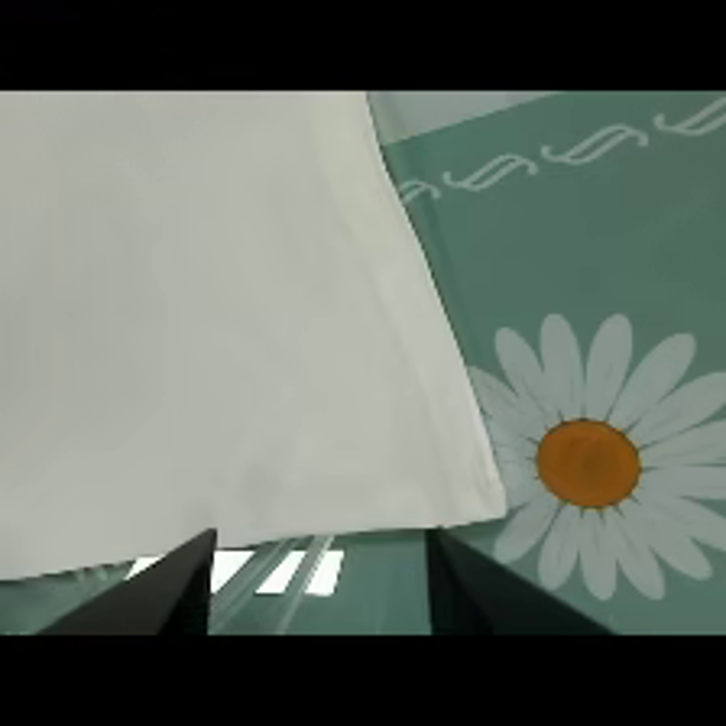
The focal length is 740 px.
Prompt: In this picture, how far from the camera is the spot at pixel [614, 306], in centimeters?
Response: Estimated at 26.4 centimeters.

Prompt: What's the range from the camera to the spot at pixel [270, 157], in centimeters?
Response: 29.9 centimeters from the camera.

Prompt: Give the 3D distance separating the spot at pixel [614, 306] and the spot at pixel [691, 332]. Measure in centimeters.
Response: Somewhere around 2.7 centimeters.

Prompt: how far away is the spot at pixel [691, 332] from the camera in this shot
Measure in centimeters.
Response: Maybe 25.7 centimeters.

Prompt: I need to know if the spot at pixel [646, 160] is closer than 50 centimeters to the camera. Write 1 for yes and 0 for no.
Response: 1

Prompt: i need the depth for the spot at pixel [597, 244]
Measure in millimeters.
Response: Maybe 258 millimeters.

